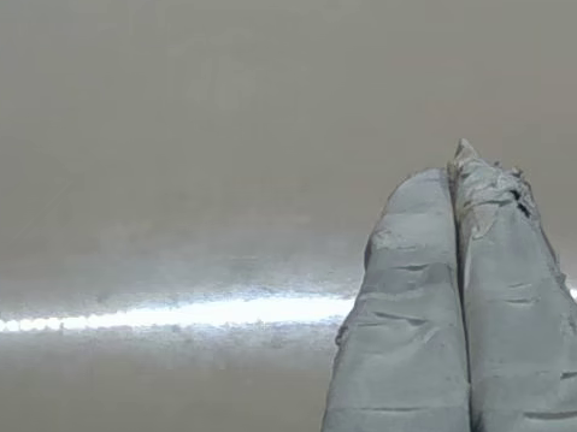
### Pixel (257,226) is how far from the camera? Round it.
Roughly 27 centimetres

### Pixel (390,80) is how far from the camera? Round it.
Roughly 29 centimetres

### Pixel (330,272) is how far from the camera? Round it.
Roughly 26 centimetres

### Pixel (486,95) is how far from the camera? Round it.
Roughly 29 centimetres

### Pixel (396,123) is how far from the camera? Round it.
Roughly 28 centimetres

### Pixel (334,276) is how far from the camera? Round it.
Roughly 26 centimetres

